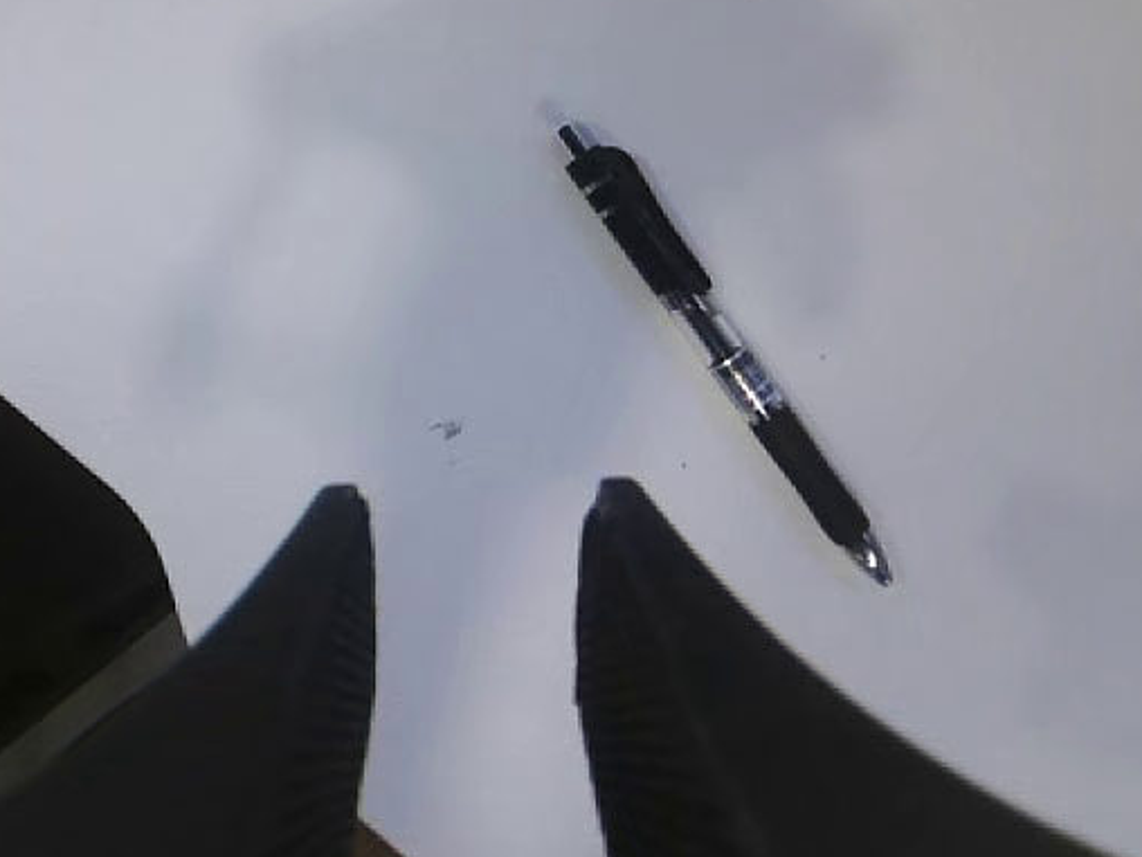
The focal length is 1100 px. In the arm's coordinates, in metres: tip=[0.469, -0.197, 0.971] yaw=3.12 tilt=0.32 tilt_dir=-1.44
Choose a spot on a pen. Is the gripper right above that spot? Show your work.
Pen: at (605, 174)
Where the gripper would land: (487, 307)
Gap right in the picture: about 0.031 m
Gap up in the picture: about 0.036 m
Picture right, in the arm's axes = (cos(yaw), sin(yaw)) = (cos(3.12), sin(3.12)) = (-1.000, 0.022)
Picture up, in the arm's axes = (-sin(yaw), cos(yaw)) = (-0.022, -1.000)
Move = gap right * picture right + gap up * picture up = 0.031 * (-1.000, 0.022) + 0.036 * (-0.022, -1.000) = (-0.032, -0.035) m
New position = tip + move = (0.469, -0.197) + (-0.032, -0.035) = (0.437, -0.232) m
Distance to move = sqrt((-0.032)^2 + (-0.035)^2) = 0.047 m
Lined up (within 0.02 m)? 0.047 >= 0.02, so no
